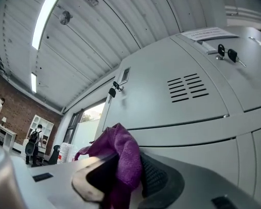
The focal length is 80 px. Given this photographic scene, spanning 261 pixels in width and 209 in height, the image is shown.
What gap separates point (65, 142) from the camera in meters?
2.219

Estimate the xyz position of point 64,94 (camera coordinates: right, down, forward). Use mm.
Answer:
(-2431, -428, 2384)

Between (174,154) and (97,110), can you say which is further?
(97,110)

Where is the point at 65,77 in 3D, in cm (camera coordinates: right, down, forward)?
(-180.9, -80.4, 178.1)

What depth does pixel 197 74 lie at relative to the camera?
127mm

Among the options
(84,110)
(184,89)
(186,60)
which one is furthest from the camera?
(84,110)

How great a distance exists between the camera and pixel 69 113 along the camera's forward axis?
2.834 m

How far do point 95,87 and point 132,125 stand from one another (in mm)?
1969

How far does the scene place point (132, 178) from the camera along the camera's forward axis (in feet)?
0.206

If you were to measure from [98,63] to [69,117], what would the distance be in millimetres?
2714

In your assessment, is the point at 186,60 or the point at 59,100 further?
the point at 59,100

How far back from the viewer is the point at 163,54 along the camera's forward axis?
9.24 inches

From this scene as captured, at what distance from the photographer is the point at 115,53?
4.472ft

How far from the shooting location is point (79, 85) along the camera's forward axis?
2.057 m

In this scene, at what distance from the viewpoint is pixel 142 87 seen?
199 millimetres

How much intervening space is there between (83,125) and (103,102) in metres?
0.920

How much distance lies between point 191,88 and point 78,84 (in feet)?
8.446

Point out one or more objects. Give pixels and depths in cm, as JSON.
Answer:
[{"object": "cloth", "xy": [121, 159], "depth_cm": 8.0}]
